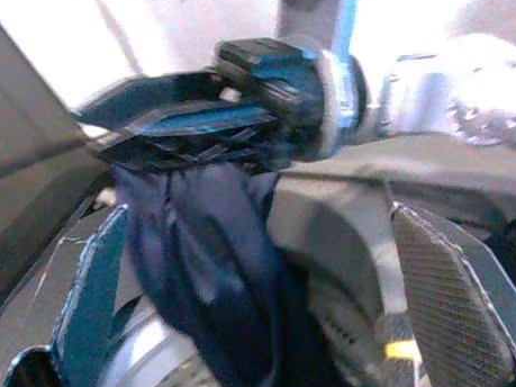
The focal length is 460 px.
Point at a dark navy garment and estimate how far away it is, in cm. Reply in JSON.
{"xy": [219, 287], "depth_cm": 40.2}
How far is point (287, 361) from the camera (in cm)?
41.6
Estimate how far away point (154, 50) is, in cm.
76.5
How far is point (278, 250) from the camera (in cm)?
39.6
